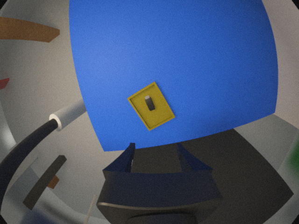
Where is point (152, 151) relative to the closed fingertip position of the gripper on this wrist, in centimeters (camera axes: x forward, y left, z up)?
(74.9, -1.6, -28.7)

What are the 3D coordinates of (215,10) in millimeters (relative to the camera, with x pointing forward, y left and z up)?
(238, -244, 372)

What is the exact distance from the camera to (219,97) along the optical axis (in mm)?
355

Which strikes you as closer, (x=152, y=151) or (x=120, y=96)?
(x=120, y=96)

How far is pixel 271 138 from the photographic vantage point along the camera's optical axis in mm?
1279

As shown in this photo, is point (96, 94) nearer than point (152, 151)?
Yes

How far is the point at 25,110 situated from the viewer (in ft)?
3.925

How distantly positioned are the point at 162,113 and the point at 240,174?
2.136ft

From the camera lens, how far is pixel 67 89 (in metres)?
1.071

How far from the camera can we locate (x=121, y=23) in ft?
0.913

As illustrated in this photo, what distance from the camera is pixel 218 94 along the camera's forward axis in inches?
13.88

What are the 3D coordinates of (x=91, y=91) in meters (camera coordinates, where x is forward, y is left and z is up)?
(0.360, 0.205, 0.072)

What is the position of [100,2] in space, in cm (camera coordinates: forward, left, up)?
(24.0, 17.7, 39.7)

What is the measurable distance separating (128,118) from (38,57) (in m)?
1.761

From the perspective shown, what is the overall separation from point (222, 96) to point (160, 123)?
252 mm

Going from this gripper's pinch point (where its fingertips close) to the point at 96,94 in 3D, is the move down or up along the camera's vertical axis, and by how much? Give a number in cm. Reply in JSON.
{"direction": "up", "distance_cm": 11.3}

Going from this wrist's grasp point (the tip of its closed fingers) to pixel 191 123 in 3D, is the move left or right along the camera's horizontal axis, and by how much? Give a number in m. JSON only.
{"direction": "right", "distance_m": 0.147}

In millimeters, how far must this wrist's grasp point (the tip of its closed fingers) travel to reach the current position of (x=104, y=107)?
286

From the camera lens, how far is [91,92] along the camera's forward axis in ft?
1.185

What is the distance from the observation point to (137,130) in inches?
16.06

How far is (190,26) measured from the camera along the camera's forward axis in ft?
0.905

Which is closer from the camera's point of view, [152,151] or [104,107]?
[104,107]

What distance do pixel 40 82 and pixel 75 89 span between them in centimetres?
73.8

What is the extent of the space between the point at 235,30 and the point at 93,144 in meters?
1.686

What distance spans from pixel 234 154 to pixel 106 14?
3.503 ft
